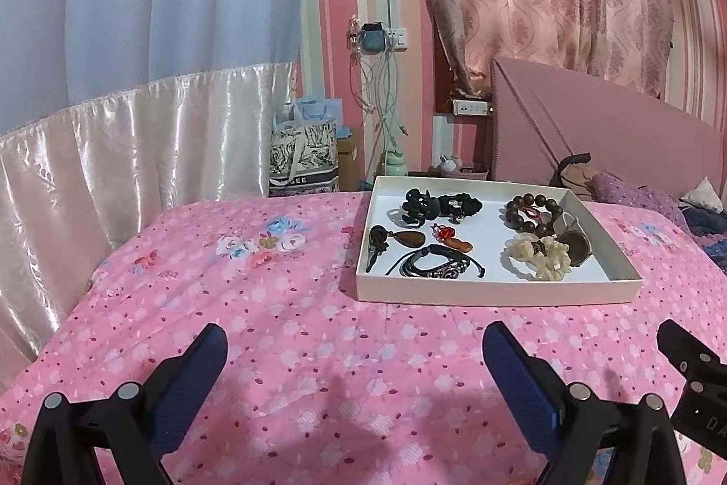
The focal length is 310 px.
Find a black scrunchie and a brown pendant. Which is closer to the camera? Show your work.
Black scrunchie: pixel (462, 205), depth: about 45.1 cm
Brown pendant: pixel (406, 238), depth: about 39.7 cm
Depths: 39.7 < 45.1
Closer to the camera: brown pendant
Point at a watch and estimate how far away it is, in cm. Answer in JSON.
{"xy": [574, 243], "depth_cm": 33.0}
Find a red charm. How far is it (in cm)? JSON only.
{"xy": [449, 238], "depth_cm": 39.2}
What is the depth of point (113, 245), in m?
0.430
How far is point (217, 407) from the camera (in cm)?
20.9
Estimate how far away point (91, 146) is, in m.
0.342
